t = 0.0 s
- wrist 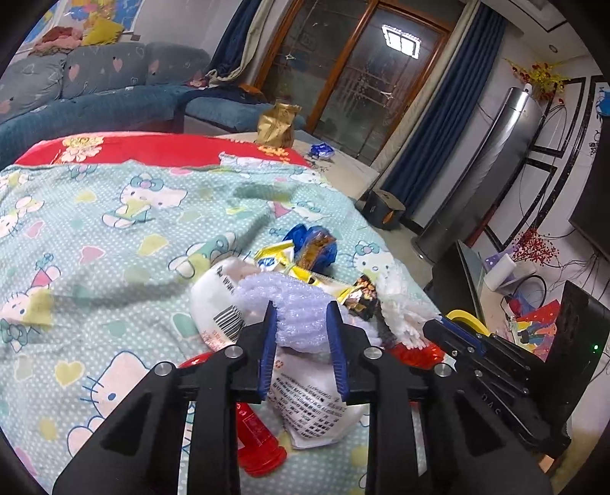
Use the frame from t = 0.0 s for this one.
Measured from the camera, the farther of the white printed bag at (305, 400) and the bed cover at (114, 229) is the bed cover.
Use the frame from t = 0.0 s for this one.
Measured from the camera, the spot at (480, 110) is 135.9 cm away.
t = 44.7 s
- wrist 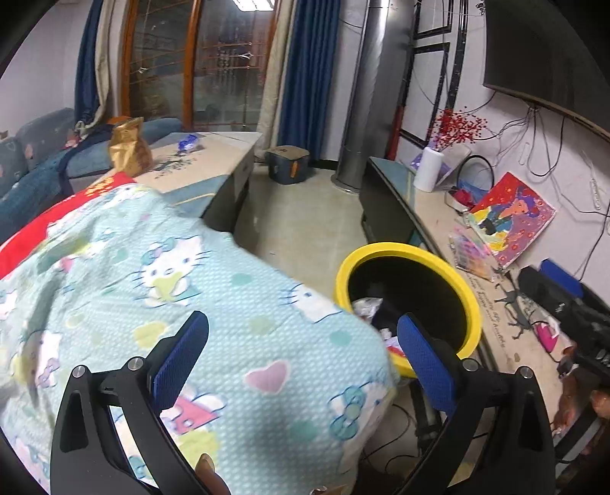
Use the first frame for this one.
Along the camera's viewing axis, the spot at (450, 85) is 130.9 cm out.
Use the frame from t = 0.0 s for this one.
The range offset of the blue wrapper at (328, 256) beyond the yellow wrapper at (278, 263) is 4.1 cm.
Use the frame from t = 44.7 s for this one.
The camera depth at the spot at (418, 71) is 120.1 cm.
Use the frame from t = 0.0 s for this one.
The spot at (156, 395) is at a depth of 5.0 cm.
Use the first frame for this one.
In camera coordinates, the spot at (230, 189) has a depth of 31.7 cm.
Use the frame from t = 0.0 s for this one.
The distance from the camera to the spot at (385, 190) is 202.1 cm.
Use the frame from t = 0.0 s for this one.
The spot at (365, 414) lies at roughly 17.0 cm from the camera.
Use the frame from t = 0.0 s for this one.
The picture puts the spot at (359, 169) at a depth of 141.3 cm.
